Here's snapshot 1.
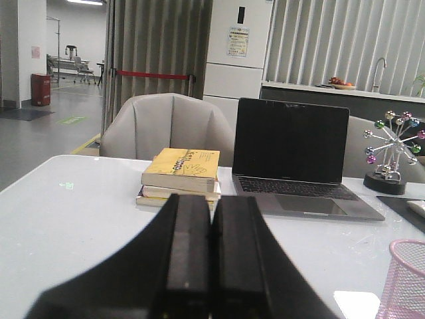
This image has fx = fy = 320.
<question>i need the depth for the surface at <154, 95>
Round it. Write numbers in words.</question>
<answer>forty-eight inches</answer>
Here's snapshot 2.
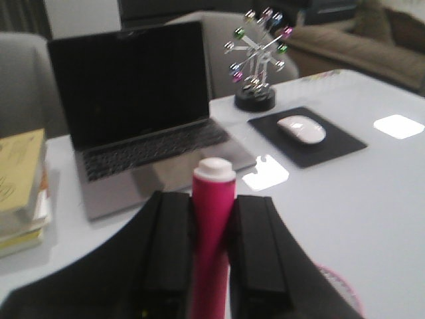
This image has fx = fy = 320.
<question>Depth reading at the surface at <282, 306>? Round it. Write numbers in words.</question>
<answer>three inches</answer>
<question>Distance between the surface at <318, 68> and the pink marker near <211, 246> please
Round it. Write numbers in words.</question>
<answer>sixty-two inches</answer>
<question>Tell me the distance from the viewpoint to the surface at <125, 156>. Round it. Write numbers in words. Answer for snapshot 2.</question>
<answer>twenty-five inches</answer>
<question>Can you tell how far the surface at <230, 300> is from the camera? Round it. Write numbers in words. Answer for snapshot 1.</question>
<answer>three inches</answer>
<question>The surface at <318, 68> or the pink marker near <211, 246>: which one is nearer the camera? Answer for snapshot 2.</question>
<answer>the pink marker near <211, 246></answer>
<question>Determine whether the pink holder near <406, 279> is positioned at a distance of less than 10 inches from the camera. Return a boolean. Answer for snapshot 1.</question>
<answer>false</answer>
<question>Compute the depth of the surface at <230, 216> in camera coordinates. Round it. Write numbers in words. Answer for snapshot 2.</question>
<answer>four inches</answer>
